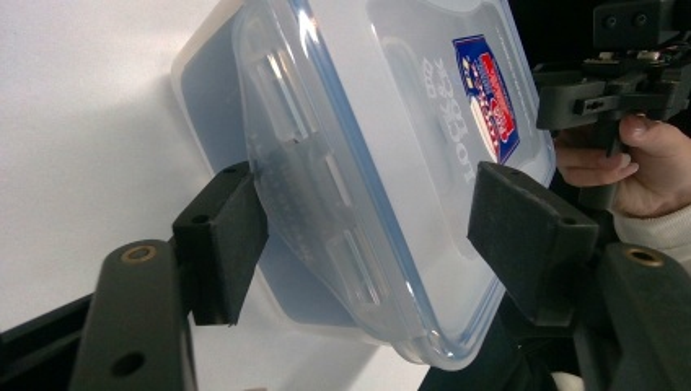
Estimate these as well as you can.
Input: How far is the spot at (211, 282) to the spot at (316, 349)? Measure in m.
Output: 0.080 m
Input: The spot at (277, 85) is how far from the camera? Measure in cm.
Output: 7.7 cm
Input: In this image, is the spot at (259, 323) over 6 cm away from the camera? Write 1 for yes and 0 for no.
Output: 1
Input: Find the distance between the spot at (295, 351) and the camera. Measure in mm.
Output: 131 mm
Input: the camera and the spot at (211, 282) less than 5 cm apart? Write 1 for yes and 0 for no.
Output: 0
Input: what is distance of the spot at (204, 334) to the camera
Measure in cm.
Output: 11.0 cm
